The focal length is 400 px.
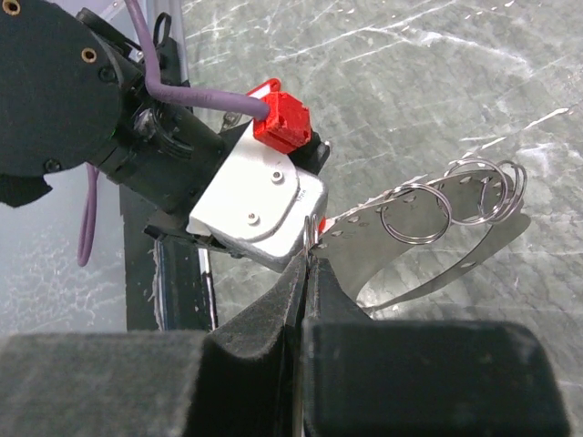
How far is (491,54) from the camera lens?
28.0 centimetres

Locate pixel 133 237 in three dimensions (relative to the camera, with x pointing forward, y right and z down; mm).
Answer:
(460, -176, 21)

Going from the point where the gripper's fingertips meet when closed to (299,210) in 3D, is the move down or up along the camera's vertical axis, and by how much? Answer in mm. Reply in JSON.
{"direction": "up", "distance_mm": 21}

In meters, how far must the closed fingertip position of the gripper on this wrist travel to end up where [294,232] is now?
0.018

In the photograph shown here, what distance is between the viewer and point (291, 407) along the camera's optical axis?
6.4cm

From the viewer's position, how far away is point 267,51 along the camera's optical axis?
1.397 feet

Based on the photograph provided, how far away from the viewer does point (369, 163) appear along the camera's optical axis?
1.037 ft

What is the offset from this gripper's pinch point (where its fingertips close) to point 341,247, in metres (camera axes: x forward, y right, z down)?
(0.013, 0.012, -0.006)

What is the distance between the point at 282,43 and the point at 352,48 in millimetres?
91

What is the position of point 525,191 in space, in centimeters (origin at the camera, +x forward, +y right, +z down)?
(24.2, 15.1, -1.7)

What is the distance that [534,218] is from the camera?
0.773 feet

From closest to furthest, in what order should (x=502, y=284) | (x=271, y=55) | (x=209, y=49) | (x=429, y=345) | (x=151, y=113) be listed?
(x=429, y=345) → (x=151, y=113) → (x=502, y=284) → (x=271, y=55) → (x=209, y=49)

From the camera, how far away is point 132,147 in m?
0.204

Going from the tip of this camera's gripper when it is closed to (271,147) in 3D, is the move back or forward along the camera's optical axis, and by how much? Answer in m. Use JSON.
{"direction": "forward", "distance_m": 0.019}

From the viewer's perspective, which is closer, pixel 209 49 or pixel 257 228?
pixel 257 228

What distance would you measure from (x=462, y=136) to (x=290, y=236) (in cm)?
18.4

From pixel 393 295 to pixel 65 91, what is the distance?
225 millimetres

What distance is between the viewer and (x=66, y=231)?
0.553m

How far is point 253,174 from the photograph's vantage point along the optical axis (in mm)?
167

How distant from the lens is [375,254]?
169 mm

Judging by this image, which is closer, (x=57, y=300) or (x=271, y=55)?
(x=271, y=55)

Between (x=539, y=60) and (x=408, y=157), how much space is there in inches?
4.40

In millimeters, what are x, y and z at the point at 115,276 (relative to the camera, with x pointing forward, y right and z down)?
(461, -196, 65)

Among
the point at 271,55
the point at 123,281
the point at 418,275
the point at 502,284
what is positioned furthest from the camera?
the point at 123,281

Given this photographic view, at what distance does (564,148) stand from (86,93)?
0.858 feet

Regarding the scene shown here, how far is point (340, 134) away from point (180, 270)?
0.207m

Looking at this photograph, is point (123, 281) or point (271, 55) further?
point (123, 281)
